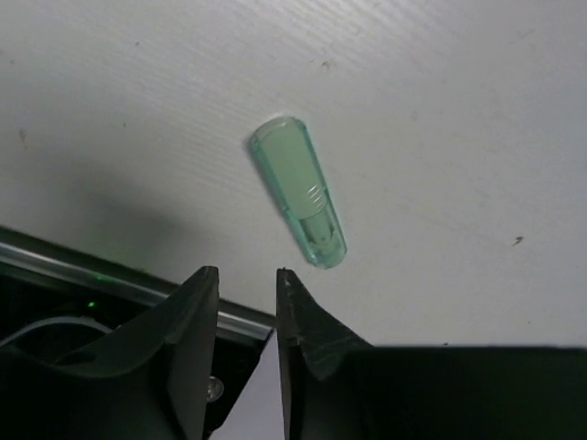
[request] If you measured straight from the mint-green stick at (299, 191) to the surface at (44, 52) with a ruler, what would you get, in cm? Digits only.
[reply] 12.8
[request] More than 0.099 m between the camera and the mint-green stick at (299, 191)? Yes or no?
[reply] Yes
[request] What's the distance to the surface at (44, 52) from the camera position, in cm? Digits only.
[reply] 17.9
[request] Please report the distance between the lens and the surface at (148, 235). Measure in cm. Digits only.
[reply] 22.1
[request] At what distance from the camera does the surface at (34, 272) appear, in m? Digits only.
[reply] 0.212
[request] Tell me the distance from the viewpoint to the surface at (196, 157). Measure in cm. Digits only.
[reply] 21.2
